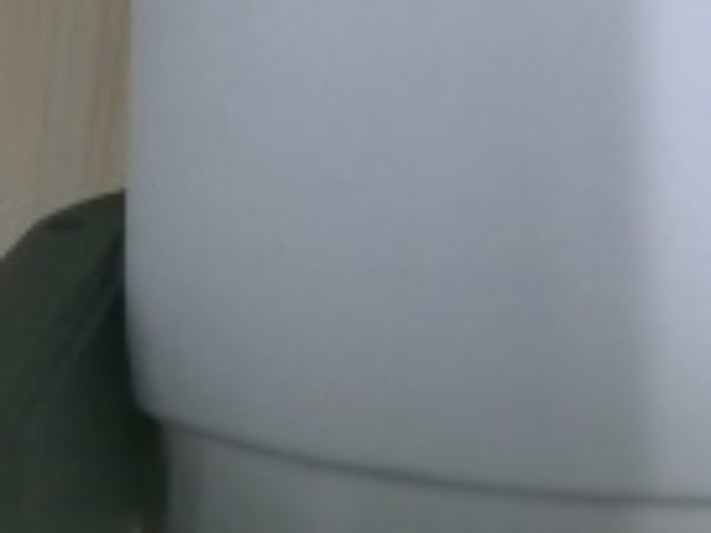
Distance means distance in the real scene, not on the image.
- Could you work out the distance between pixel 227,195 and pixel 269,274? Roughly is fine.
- About 6 mm apart.
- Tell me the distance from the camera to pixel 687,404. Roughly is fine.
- 67 mm, roughly.
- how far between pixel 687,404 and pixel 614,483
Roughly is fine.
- ~6 mm
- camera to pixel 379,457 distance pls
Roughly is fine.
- That's 70 mm.
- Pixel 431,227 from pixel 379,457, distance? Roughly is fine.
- Roughly 15 mm in a straight line.
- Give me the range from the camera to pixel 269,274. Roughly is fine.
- It's about 72 mm away.
